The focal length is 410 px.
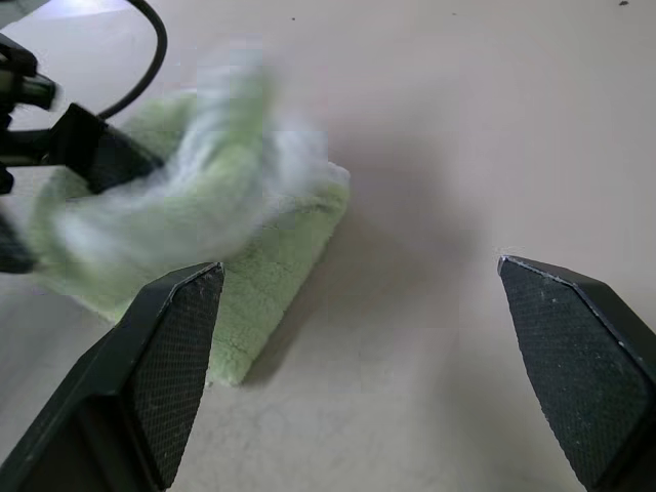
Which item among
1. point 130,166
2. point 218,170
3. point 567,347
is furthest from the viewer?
point 130,166

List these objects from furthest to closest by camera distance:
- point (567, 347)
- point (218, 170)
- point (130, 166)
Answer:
point (130, 166) → point (218, 170) → point (567, 347)

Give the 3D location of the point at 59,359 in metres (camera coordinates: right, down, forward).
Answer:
(-0.120, 0.052, 0.182)

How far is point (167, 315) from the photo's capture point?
0.069m

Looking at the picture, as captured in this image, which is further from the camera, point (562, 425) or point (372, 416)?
point (372, 416)

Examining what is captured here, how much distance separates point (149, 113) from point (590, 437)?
0.171 meters

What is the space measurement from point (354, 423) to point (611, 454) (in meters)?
0.085

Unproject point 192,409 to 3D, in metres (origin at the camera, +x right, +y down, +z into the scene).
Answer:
(-0.025, 0.032, 0.078)

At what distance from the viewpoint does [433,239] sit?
0.549 ft

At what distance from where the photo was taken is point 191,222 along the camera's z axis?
119 millimetres

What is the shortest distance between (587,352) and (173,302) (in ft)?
0.238

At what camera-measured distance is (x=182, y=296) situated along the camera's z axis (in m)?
0.076

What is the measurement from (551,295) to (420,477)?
2.90 inches

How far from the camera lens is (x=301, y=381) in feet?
0.485

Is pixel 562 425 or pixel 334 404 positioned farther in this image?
pixel 334 404

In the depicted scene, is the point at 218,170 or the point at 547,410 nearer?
the point at 547,410

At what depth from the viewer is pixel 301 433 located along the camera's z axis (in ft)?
0.457

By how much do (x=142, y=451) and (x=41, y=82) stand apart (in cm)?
15.6

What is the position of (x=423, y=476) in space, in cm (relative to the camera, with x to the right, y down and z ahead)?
(3.0, 6.9, 12.0)

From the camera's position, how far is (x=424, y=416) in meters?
0.130

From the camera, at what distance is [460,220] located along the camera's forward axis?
16.9 cm

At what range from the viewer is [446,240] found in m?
0.166

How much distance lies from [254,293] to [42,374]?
107mm
